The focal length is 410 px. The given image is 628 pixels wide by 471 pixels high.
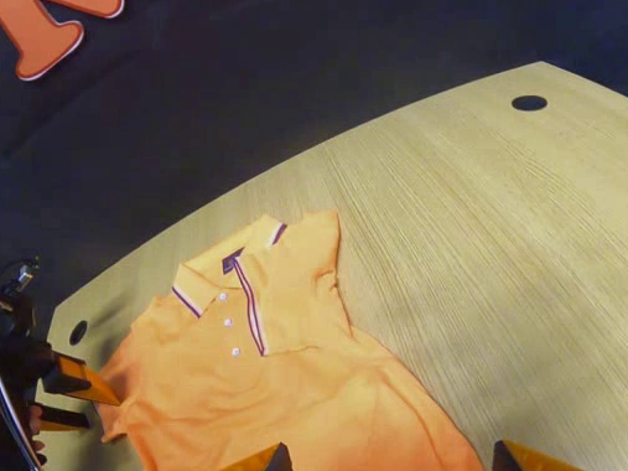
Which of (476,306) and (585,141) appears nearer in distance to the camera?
(476,306)

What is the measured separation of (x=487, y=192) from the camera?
39.4 centimetres

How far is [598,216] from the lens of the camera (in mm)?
301

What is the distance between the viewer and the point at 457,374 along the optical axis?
0.265 metres

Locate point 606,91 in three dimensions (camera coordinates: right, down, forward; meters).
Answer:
(0.407, -0.263, 0.432)

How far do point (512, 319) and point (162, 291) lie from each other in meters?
0.469

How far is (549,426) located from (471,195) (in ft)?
0.918

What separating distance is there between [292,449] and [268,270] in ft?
0.735

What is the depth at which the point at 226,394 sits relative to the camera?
334mm

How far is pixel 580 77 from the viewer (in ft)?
1.584

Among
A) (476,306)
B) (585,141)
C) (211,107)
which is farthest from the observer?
(211,107)

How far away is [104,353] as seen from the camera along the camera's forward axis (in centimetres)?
52.0

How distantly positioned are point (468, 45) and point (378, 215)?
1.164ft

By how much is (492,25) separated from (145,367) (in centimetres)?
72.0

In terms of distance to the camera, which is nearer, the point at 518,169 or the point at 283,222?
the point at 518,169

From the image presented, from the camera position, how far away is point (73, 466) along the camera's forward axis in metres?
0.379

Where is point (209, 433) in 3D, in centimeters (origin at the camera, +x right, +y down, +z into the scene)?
(-10.1, 19.3, 30.6)

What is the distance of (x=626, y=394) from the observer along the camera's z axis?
0.610 ft

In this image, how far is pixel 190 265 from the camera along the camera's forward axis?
54.2 cm

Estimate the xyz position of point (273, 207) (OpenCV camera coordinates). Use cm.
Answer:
(-5.9, -4.6, 56.6)

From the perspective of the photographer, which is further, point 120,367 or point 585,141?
point 120,367

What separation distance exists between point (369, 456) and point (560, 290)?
21.1 centimetres

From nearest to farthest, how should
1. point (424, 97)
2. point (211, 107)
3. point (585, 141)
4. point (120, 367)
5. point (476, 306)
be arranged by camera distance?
point (476, 306) < point (585, 141) < point (120, 367) < point (211, 107) < point (424, 97)
